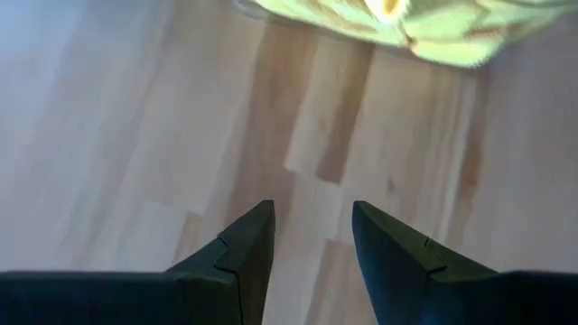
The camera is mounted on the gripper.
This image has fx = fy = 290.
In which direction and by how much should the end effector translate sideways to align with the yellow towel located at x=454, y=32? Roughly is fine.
Right 4 inches.
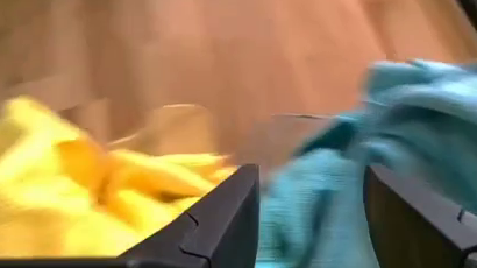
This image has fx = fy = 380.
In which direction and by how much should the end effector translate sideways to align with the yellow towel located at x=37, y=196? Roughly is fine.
Left 5 inches.
